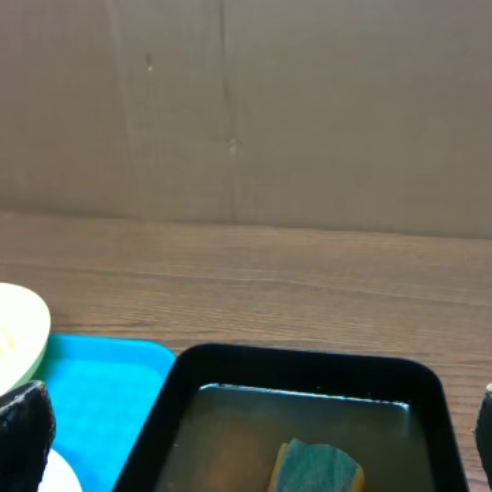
Question: What up/down adjustment of the end effector, in its own frame, centers it on the sponge at (x=316, y=469)?
Answer: Down: 16.4 cm.

Question: Checking alignment with the tray at (x=249, y=397): does the arm go left or right?
Answer: Left.

Question: How far away from the viewer does the tray at (x=249, y=397) sit?
Answer: Around 34.1 cm.

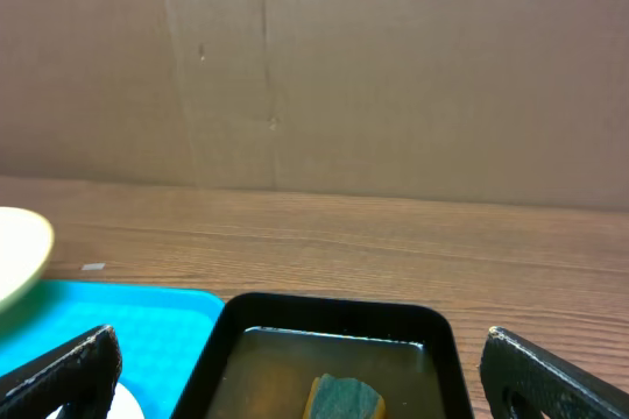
Question: Checking alignment with the tray at (x=287, y=338): does the arm go left or right?
Answer: Left.

Question: How far away from the viewer does the tray at (x=287, y=338) sit?
Answer: Around 34.0 cm.

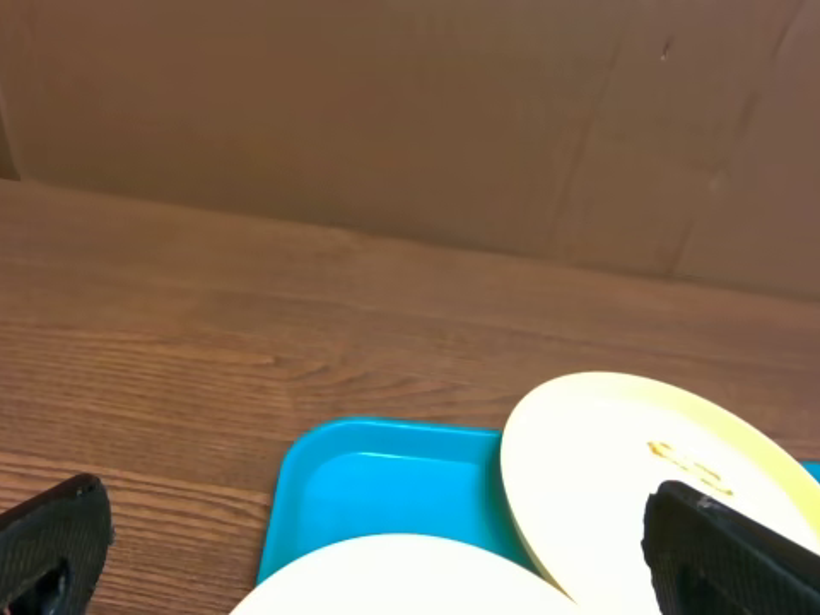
Question: How far away from the viewer does the tray at (x=381, y=477) sit?
Answer: Around 31.4 cm.

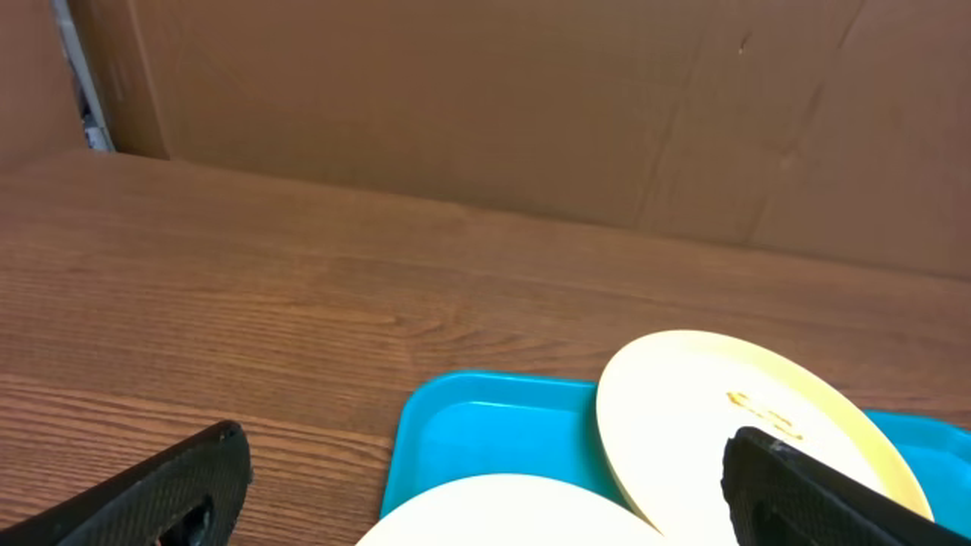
Question: How far away from the viewer does the tray at (x=490, y=422) sit?
Answer: Around 31.6 cm.

